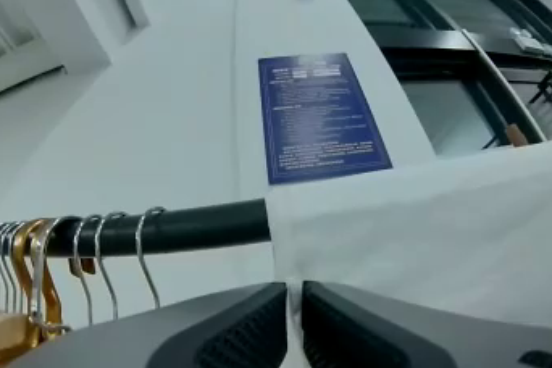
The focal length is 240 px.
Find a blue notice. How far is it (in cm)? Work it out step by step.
Pixel: (320, 126)
Edge pixels: (263, 122), (370, 109)
Span in the image = sqrt((370 - 263)^2 + (122 - 109)^2) = 108 px
True span: about 29.8 cm
Distance from the camera = focal length * true span / span in the image = 240 * 29.8 / 108 = 66.2 cm
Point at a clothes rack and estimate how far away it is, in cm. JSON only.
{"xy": [233, 223], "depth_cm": 12.5}
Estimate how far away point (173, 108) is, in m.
0.666
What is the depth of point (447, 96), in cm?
134.8
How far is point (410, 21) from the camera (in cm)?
191.2
